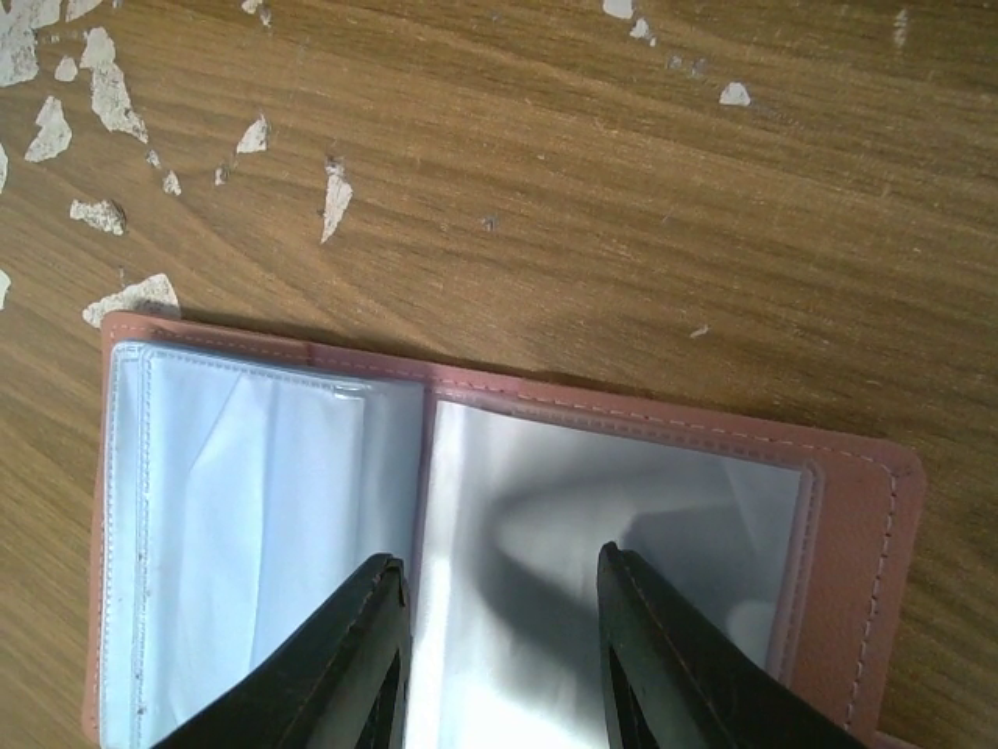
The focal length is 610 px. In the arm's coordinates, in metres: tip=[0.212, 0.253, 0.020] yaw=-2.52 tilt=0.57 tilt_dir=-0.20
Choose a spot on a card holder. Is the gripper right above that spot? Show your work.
Card holder: at (538, 468)
Where the gripper would land: (526, 566)
Error right in the picture: about 0.003 m
Error up in the picture: about 0.018 m
Picture right, in the arm's axes = (cos(yaw), sin(yaw)) = (cos(-2.52), sin(-2.52)) = (-0.813, -0.582)
Picture up, in the arm's axes = (-sin(yaw), cos(yaw)) = (0.582, -0.813)
Move = error right * picture right + error up * picture up = 0.003 * (-0.813, -0.582) + 0.018 * (0.582, -0.813) = (0.008, -0.016) m
Target = tip + move = (0.212, 0.253) + (0.008, -0.016) = (0.220, 0.237) m
Length of the move = sqrt(0.008^2 + (-0.016)^2) = 0.018 m
Lined up (within 0.02 m)? 0.018 < 0.02, so yes
